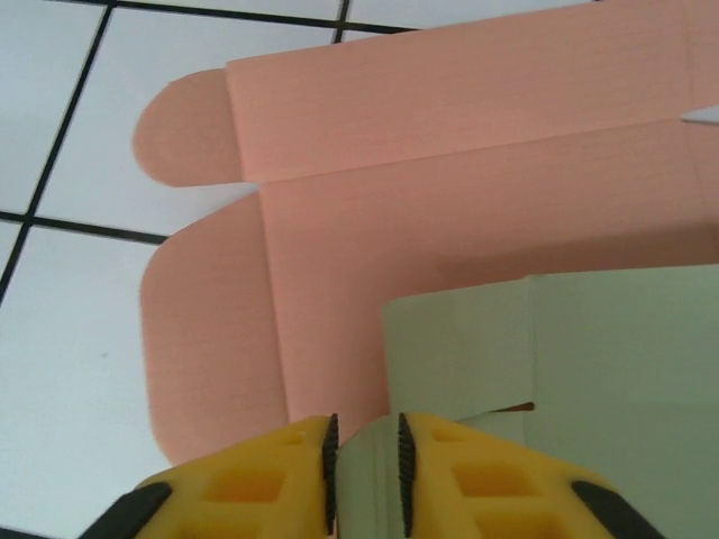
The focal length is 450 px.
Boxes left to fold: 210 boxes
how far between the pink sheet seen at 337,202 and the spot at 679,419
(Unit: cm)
Roughly 12 cm
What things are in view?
Unfolded pink cardboard, pale green cardboard, tiled surface, yellow gripper fingers
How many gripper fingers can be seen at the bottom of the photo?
Two gripper fingers
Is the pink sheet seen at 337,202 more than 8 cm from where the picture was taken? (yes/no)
Yes
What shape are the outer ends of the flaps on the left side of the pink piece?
The flaps have rounded outer ends.
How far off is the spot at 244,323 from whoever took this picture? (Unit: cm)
Roughly 15 cm
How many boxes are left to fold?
There are 210 boxes left to fold.
